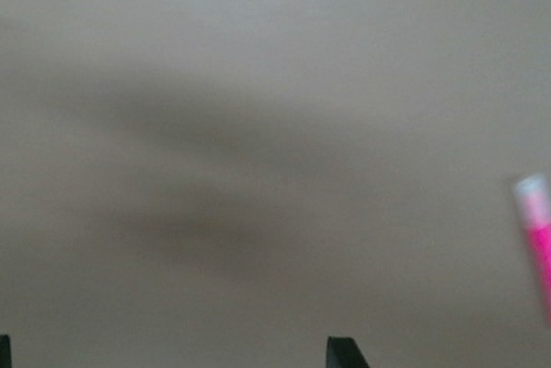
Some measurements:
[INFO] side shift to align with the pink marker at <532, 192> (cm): 25 right
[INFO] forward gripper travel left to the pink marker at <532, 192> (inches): 9
